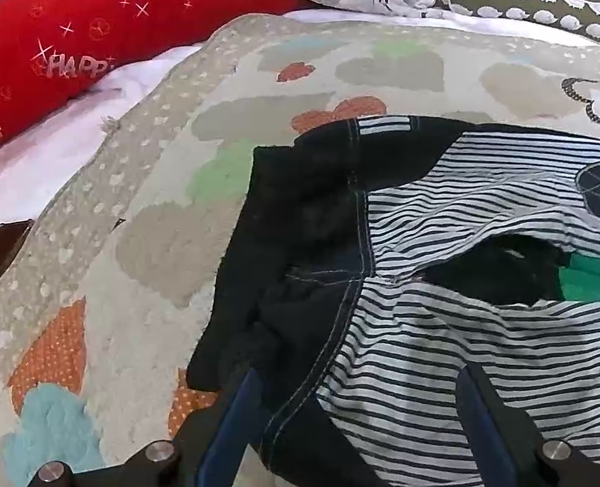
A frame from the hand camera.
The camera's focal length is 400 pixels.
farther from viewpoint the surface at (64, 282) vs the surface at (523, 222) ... the surface at (64, 282)
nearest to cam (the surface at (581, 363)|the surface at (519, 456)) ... the surface at (519, 456)
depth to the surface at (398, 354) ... 186 millimetres
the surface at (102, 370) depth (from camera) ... 227 millimetres
